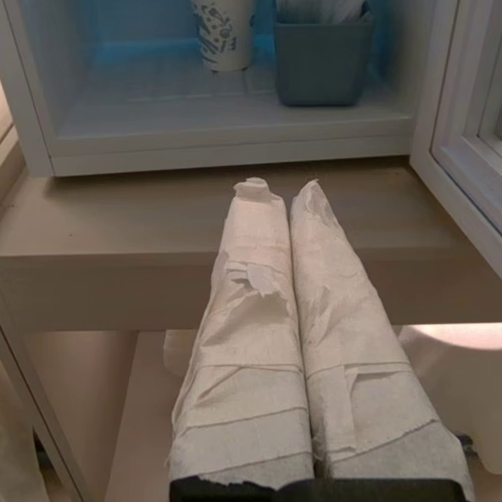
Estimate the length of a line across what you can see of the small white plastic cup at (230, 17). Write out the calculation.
Actual size ≈ 5.7 cm
Endpoints: (195, 17), (253, 17)
Size in the image = 253 − 195 = 58 px
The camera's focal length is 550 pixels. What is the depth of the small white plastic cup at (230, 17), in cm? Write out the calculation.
Distance from the camera = focal length × actual size / size in the image = 550 × 5.7 / 58 = 54.1 cm
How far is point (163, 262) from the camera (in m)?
0.450
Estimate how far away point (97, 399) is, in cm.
77.9
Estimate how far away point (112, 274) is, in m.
0.461
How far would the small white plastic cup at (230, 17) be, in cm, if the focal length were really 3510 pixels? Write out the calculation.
Distance from the camera = focal length × actual size / size in the image = 3510 × 5.7 / 58 = 344.9 cm
